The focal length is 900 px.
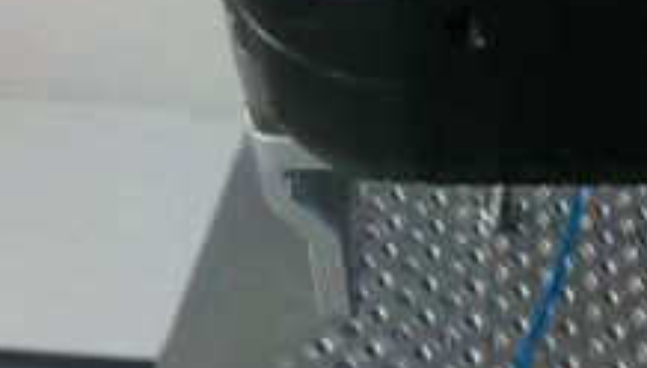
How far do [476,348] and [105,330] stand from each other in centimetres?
102.6

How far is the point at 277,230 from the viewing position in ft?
1.385

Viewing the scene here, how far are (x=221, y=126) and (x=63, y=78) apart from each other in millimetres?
281

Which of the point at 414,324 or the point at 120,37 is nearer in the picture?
the point at 414,324

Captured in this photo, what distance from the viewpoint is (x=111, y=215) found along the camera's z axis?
1486mm

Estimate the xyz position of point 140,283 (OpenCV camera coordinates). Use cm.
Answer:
(-26.6, 14.8, 137.6)

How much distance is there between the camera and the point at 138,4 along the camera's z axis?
5.100ft

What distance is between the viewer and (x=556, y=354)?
1.171 feet

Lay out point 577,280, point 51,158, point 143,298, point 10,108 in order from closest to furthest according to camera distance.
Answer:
1. point 577,280
2. point 143,298
3. point 51,158
4. point 10,108

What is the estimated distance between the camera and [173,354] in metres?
0.366

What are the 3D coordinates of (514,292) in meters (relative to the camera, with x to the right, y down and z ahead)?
(0.084, 0.048, 0.389)

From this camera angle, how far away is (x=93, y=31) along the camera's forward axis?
1.603 meters

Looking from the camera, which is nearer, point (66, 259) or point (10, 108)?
point (66, 259)

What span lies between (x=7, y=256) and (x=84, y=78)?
390 mm

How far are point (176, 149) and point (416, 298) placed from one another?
1267mm

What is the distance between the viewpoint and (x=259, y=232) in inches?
16.52

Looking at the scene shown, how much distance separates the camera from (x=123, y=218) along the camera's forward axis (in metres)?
1.482

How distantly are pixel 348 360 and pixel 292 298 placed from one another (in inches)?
1.63

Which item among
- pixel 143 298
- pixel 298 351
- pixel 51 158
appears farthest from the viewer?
pixel 51 158

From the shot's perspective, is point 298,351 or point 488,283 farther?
point 488,283

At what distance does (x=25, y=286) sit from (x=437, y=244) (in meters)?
1.084

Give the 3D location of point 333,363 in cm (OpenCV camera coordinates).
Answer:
(0.4, 7.2, 35.9)

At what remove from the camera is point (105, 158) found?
1.594 meters
